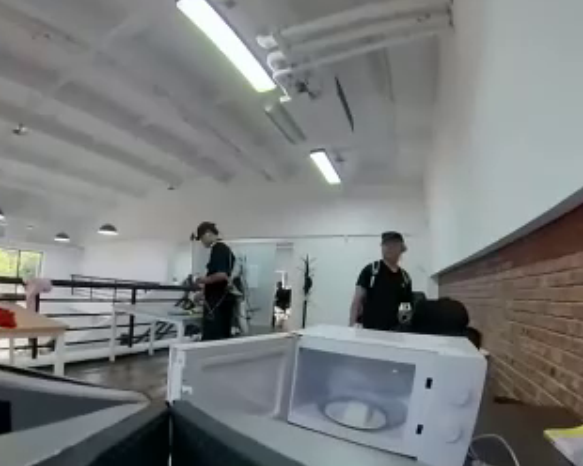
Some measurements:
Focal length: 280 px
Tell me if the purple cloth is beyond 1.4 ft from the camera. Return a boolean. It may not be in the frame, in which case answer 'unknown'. unknown
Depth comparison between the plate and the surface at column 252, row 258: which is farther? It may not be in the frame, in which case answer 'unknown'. the surface at column 252, row 258
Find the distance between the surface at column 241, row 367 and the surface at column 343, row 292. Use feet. about 15.1 ft
